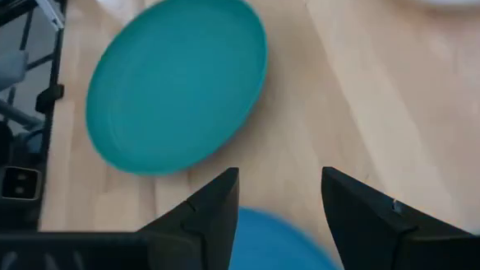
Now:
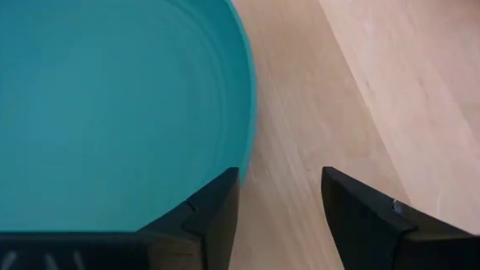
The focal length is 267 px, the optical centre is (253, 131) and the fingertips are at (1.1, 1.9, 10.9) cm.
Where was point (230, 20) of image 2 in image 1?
[257, 26]
